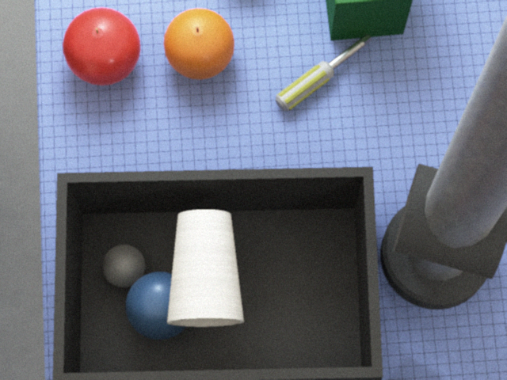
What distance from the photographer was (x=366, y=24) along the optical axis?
1.394 meters

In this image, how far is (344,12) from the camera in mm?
1356

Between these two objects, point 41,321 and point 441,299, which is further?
point 41,321

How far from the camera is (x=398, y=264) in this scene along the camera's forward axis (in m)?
1.325

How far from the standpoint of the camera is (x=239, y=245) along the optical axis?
1.364 metres

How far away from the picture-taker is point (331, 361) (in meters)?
1.331

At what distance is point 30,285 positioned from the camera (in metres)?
2.176

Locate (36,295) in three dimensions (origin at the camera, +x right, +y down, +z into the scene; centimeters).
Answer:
(-35.4, 17.2, 217.1)

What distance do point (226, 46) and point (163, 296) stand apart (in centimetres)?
27.1

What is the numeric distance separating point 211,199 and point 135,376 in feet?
0.689

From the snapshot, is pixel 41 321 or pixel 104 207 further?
pixel 41 321

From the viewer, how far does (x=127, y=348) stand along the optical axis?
1335 mm

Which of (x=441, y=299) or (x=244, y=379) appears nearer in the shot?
(x=244, y=379)

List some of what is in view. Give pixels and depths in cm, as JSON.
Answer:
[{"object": "cup", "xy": [204, 271], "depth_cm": 123.9}]

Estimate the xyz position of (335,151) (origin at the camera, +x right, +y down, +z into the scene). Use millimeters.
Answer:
(86, -40, 1394)

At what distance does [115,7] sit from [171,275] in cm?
31.8

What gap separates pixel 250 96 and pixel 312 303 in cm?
23.2

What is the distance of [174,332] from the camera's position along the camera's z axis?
1297mm
